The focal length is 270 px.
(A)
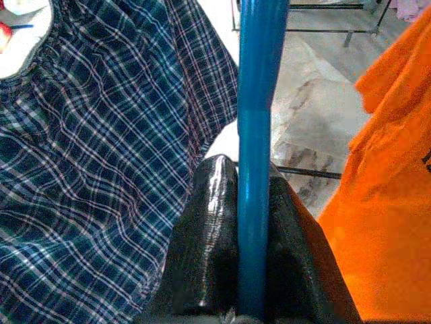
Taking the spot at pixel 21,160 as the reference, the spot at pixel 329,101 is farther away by 782 millimetres.
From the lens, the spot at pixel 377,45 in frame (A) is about 1046 millimetres away.
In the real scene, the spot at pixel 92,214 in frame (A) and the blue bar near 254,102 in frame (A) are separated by 237 millimetres, point to point.
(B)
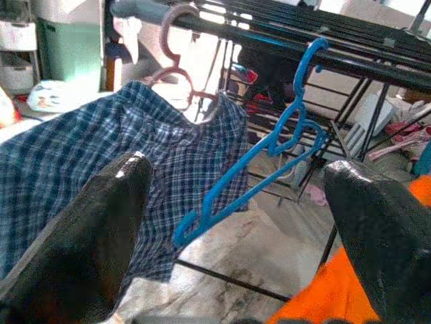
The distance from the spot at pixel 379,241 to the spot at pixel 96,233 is 70 millimetres.
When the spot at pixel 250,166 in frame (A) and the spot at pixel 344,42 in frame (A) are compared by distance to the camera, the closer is the spot at pixel 250,166 in frame (A).
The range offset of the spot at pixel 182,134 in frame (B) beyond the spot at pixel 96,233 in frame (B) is 331 millimetres.
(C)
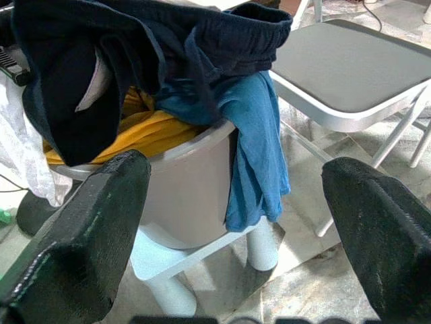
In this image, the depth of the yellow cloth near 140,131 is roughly 277 millimetres.
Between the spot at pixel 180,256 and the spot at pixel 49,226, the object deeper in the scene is the spot at pixel 180,256.
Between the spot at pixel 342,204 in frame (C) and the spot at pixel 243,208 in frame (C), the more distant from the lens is the spot at pixel 243,208 in frame (C).
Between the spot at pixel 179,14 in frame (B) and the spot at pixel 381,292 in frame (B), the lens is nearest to the spot at pixel 381,292 in frame (B).
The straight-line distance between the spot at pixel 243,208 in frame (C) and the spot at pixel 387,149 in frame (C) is 404 millimetres.
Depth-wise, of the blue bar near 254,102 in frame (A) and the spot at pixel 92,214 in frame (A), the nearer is the blue bar near 254,102 in frame (A).
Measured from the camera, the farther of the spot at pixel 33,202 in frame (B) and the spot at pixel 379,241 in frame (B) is the spot at pixel 33,202 in frame (B).
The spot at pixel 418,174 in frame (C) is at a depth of 865 millimetres.
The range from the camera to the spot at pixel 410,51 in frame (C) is 608 millimetres.
